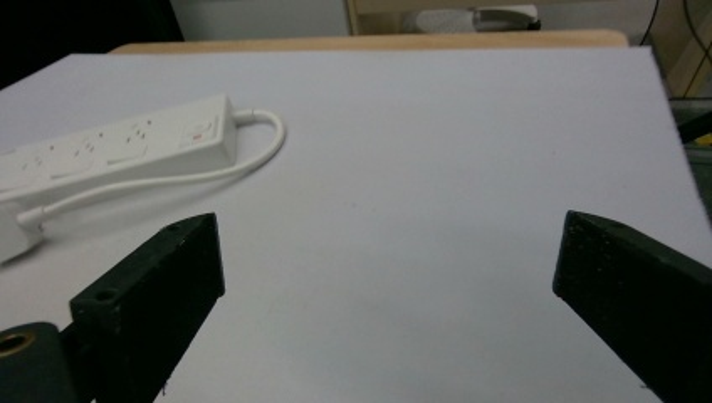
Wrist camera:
**Question:** Give me the range from the camera to point (622, 153).
**Answer:** About 23.2 centimetres.

**Question:** If you stretched a string from point (62, 267) straight to point (622, 153), how long would it be?
**Answer:** About 37.5 centimetres.

**Question:** Which has the larger depth value, point (304, 34) or point (36, 287)?
**Answer:** Point (304, 34).

